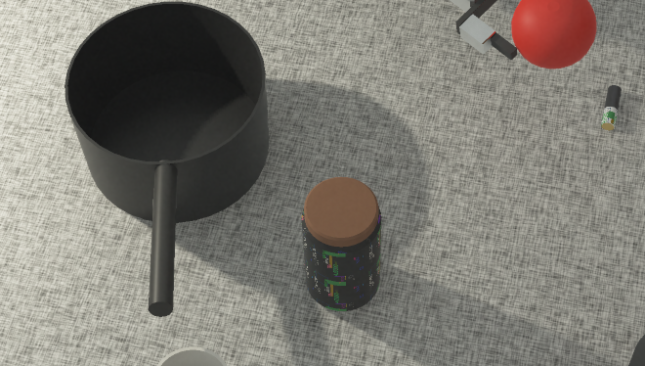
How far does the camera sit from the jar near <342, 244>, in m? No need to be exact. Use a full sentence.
The jar near <342, 244> appears at a camera distance of 1.3 m.
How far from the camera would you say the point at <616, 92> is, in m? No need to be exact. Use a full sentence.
Along the camera's viewing axis, the point at <616, 92> is 1.5 m out.
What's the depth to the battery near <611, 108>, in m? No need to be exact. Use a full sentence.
The depth of the battery near <611, 108> is 1.5 m.
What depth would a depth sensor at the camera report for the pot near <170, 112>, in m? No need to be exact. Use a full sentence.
From where the picture was taken, the pot near <170, 112> is about 1.5 m away.
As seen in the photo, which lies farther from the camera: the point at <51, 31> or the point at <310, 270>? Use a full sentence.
Between the point at <310, 270> and the point at <51, 31>, the one that lies farther from the camera is the point at <51, 31>.
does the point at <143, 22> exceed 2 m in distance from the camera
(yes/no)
no
